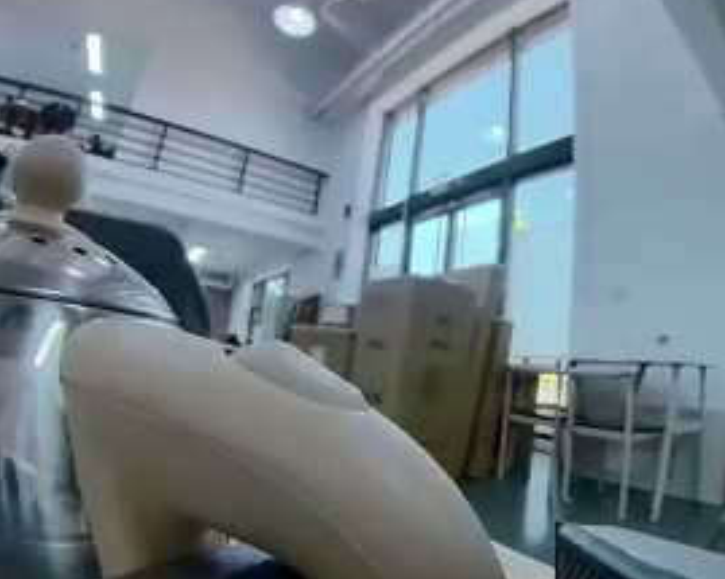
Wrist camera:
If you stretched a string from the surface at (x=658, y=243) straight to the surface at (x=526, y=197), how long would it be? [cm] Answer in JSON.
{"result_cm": 164.2}
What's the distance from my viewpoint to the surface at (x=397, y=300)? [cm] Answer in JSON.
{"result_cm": 212.7}
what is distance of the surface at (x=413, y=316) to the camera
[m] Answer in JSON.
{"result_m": 2.038}
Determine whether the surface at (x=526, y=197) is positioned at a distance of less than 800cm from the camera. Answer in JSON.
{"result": true}
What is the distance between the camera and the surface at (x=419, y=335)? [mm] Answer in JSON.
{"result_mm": 2055}
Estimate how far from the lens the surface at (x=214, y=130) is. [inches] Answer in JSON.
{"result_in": 236.2}
